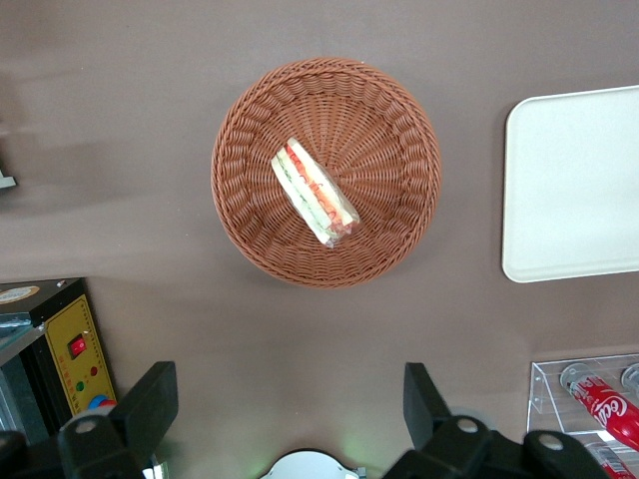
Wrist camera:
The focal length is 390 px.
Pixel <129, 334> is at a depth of 620 millimeters.
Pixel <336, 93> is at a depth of 500 millimeters.
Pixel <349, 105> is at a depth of 504 millimeters.
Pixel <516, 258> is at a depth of 580 millimeters.
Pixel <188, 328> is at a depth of 617 millimeters.
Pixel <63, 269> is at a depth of 587 millimeters.
